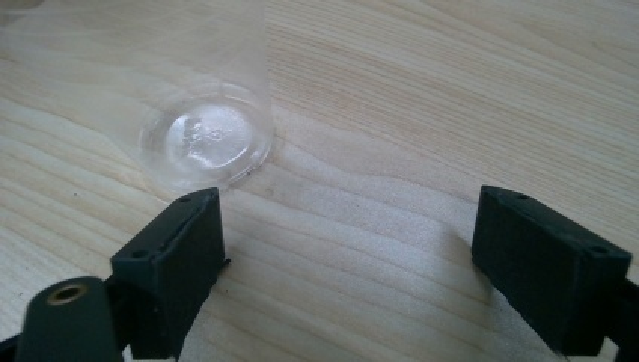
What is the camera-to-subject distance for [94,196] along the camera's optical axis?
111 mm

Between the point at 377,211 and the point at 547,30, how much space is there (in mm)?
129

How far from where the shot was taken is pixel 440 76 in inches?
5.52

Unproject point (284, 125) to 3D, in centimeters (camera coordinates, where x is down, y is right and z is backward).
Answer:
(-2.1, -1.3, -12.7)

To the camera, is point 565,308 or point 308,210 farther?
point 308,210

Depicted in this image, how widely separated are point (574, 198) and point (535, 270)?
0.208ft

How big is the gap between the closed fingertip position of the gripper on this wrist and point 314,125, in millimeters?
33

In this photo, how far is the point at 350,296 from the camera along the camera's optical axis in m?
0.10

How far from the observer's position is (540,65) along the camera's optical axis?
14.4 cm

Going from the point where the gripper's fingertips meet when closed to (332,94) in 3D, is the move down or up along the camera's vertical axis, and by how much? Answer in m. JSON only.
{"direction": "up", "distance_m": 0.042}

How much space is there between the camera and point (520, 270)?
0.235ft

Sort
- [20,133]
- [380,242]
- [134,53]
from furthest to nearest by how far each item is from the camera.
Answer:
1. [134,53]
2. [20,133]
3. [380,242]

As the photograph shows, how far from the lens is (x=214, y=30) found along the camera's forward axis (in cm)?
15.5

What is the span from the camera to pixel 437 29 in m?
0.15

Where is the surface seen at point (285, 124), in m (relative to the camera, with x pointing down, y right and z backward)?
(-0.022, -0.013, -0.127)

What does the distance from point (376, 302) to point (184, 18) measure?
6.12 inches

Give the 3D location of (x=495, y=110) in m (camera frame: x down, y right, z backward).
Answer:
(-0.028, 0.071, -0.131)

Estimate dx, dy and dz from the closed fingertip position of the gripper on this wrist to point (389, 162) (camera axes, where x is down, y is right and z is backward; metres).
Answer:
(-0.013, 0.017, -0.007)

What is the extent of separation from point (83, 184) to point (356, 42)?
4.89 inches

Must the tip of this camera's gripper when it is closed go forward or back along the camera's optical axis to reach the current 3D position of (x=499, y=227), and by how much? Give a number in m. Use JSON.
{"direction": "back", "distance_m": 0.035}

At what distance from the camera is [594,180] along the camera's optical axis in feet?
0.38

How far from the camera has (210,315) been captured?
0.09m

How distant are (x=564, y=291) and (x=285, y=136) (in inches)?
3.70

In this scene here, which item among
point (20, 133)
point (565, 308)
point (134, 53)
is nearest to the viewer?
point (565, 308)

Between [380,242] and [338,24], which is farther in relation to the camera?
[338,24]

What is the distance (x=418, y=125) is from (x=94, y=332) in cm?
11.5

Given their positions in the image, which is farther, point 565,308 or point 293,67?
point 293,67
